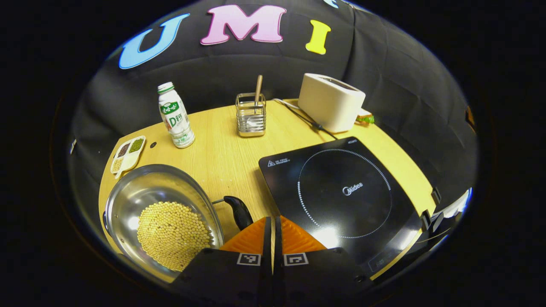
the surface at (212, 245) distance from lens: 16 centimetres.
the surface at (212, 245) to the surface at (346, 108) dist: 46 centimetres.
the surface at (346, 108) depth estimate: 31 centimetres.
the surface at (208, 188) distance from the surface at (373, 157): 37 centimetres.
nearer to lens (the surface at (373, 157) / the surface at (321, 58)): The surface at (373, 157).
